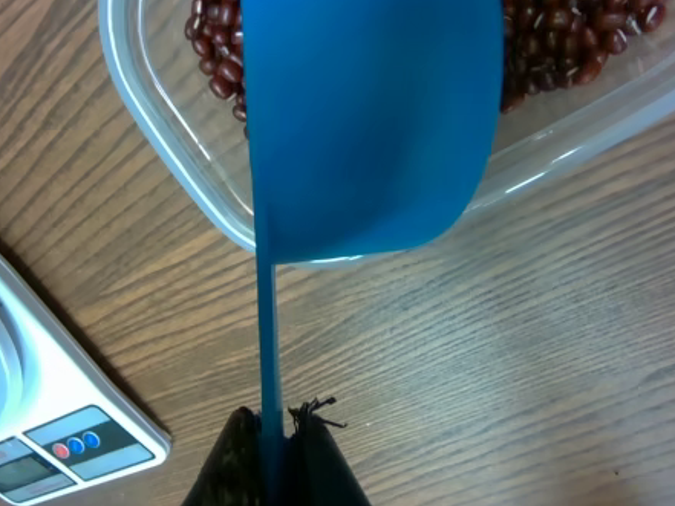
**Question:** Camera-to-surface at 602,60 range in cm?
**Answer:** Looks like 14.7 cm.

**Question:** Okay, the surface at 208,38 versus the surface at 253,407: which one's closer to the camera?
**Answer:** The surface at 208,38 is nearer the lens.

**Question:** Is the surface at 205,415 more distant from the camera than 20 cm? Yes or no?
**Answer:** Yes

